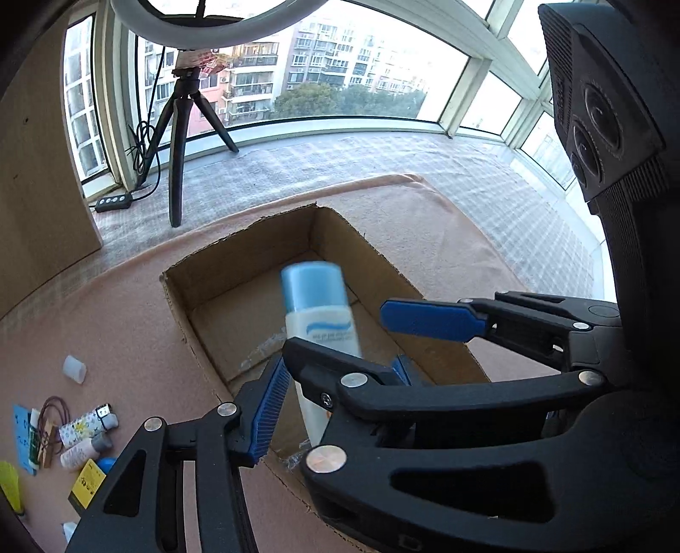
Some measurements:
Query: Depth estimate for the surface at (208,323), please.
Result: around 21.8cm
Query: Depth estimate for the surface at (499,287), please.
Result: around 35.5cm
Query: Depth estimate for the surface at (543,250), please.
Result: around 48.7cm
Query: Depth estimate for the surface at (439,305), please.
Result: around 11.5cm
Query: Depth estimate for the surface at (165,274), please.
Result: around 16.6cm
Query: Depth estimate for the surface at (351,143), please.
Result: around 49.1cm
